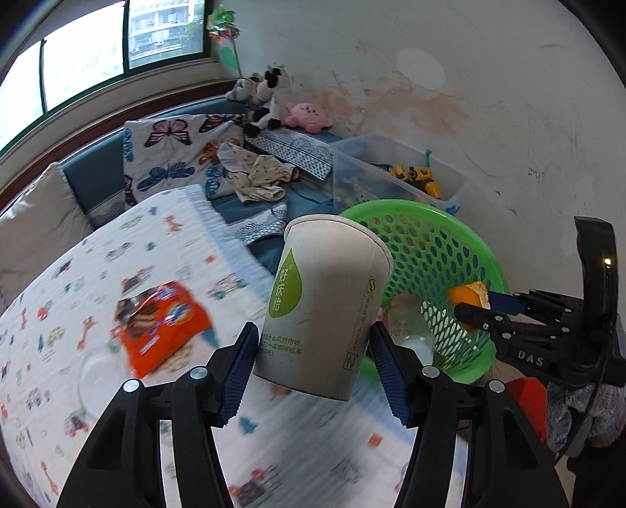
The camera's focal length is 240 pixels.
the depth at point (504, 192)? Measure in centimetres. Roughly 60.5 centimetres.
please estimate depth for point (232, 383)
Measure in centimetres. Roughly 7.6 centimetres.
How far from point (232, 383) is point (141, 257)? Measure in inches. Roughly 12.4 inches.
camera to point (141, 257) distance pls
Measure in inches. Roughly 11.5 inches.
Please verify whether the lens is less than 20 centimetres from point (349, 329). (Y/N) Y.
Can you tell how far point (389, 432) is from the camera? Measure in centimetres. Roughly 17.5 centimetres.
